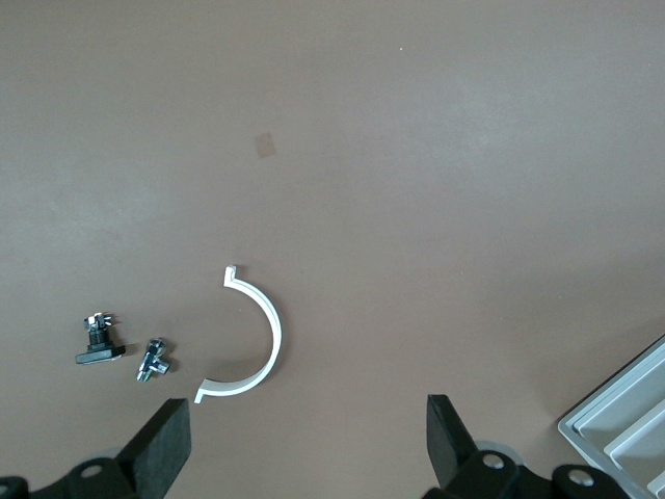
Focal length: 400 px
Query: left or right for the thin white curved plastic strip
Result: Left.
Query: Is the gripper going to be short of the thin white curved plastic strip even after moving 20 cm in the direction it points?
Result: Yes.
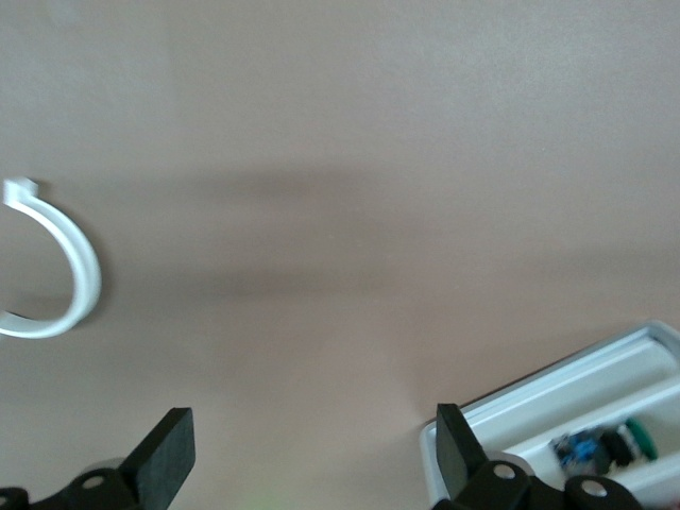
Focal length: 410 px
Query: left or right for the thin white curved plastic strip
Result: Left.
Query: Is the gripper going to be short of the thin white curved plastic strip even after moving 10 cm in the direction it points?
Result: Yes.
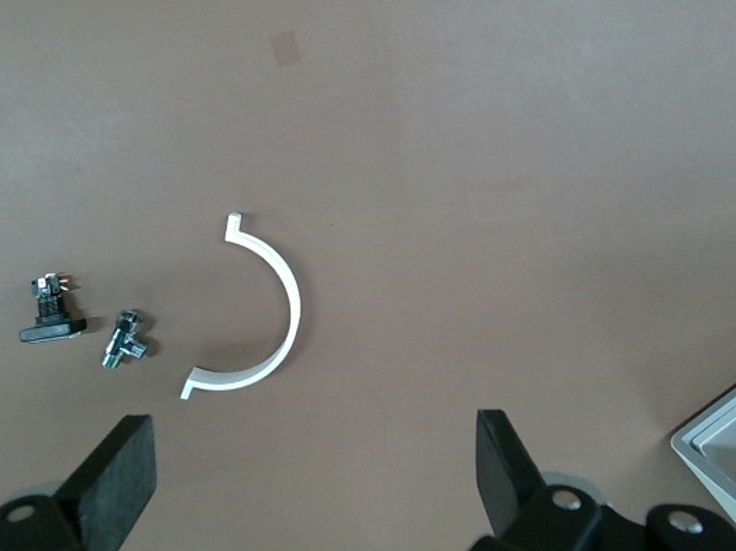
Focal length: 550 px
Query: left or right for the thin white curved plastic strip
Result: Left.
Query: Is the gripper going to be short of the thin white curved plastic strip even after moving 20 cm in the direction it points?
Result: Yes.
